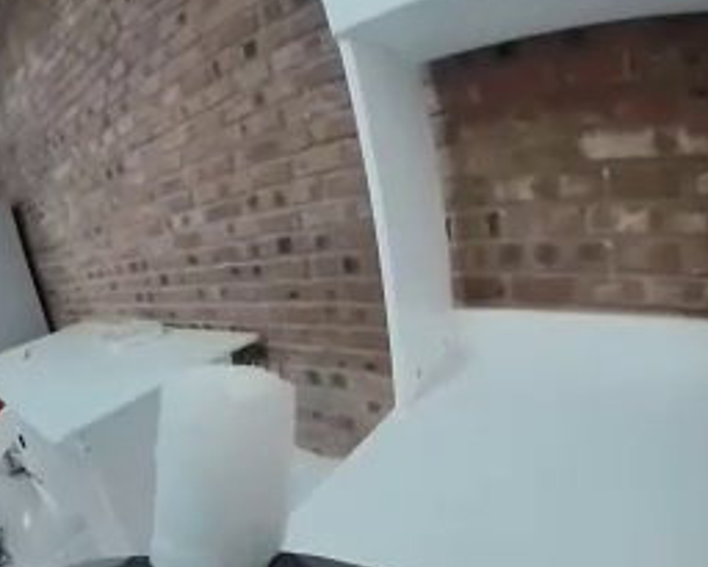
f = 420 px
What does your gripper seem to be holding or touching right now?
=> It seems to be holding a white, roughly cylindrical object.
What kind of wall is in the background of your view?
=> It's a brown and reddish brick wall.
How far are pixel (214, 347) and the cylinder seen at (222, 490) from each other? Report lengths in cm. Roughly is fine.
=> 102 centimeters
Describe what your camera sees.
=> A white, roughly cylindrical object is at the bottom of the view, with white table-like surfaces, a white upright panel and a brick wall behind it.
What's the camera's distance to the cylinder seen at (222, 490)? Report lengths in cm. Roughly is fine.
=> 8 centimeters
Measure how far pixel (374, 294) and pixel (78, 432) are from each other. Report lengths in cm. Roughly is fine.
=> 68 centimeters
